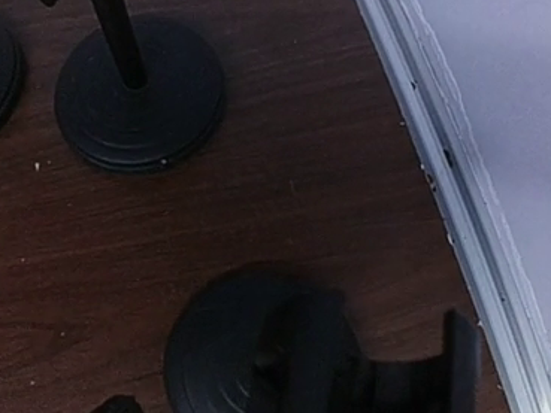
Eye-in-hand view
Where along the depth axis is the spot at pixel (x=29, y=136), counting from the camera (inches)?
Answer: It's 12.2 in away.
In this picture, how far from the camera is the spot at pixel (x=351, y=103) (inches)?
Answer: Somewhere near 13.5 in.
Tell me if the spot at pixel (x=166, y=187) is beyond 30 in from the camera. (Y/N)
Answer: N
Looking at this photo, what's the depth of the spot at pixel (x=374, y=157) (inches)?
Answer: Somewhere near 13.0 in.
